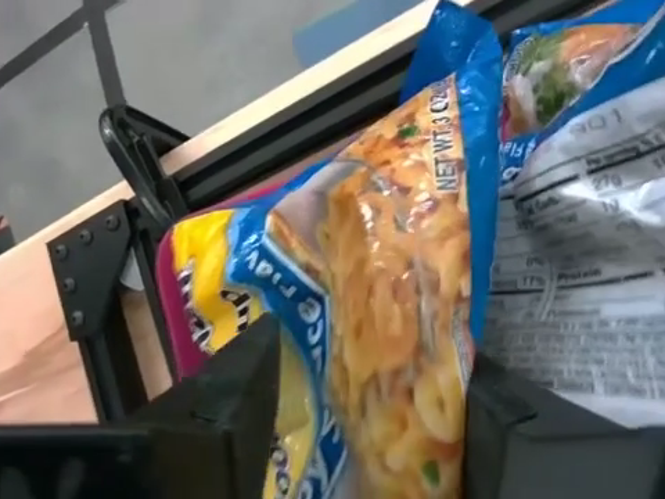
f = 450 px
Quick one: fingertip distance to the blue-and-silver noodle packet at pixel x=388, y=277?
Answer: Around 4 centimeters to the blue-and-silver noodle packet at pixel x=388, y=277.
